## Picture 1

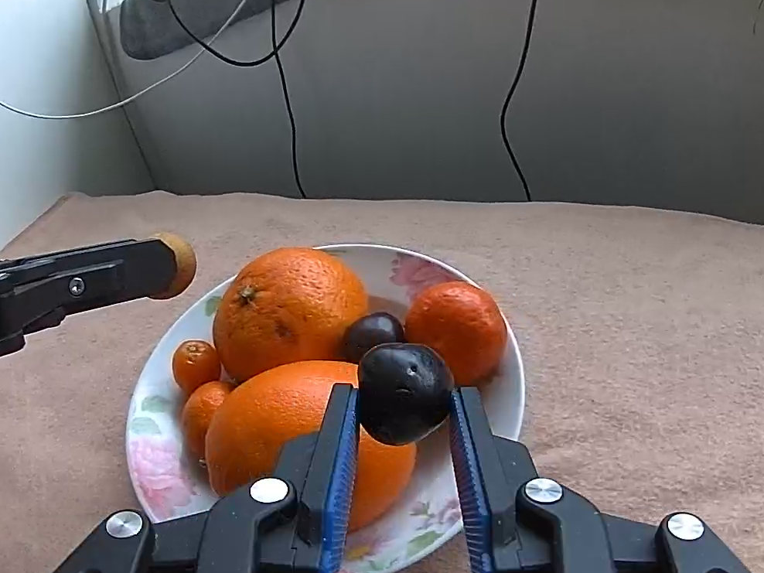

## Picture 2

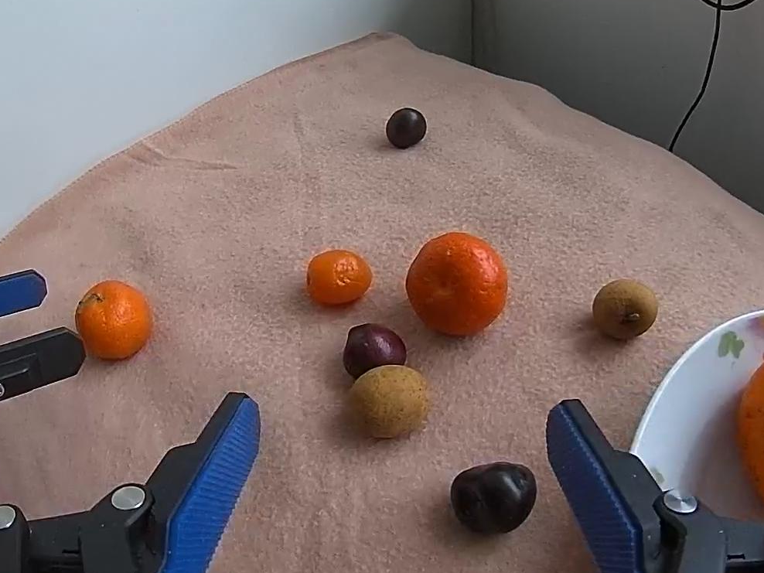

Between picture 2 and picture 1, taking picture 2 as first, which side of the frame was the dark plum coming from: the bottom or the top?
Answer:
the bottom
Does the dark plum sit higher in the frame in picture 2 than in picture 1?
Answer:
no
